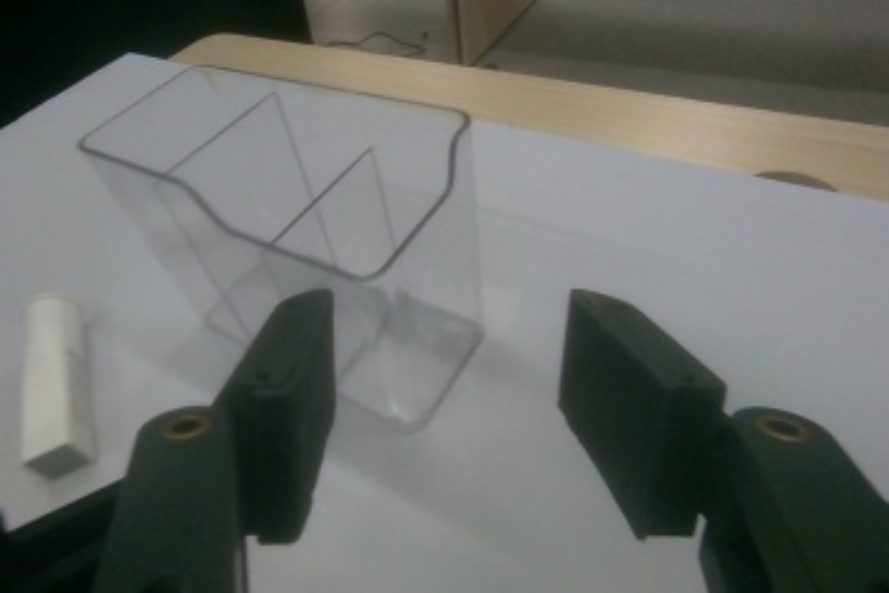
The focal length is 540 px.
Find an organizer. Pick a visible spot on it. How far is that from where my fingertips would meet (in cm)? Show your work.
Where the fingertips would meet: at (442, 335), depth ~ 11.2 cm
Organizer: at (292, 185), depth ~ 22.9 cm
Forward = object depth - fingertip depth = 22.9 - 11.2 = 11.7 cm
Right of the fingertips ~ -5.4 cm
Down from the fingertips ~ -5.5 cm
Straight-line distance = sqrt(forward**2 + right**2 + down**2) = sqrt(11.7**2 + (-5.4)**2 + (-5.5)**2) = 14.0 cm
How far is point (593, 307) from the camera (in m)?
0.09
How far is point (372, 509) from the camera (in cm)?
19.0
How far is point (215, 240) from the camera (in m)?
0.18
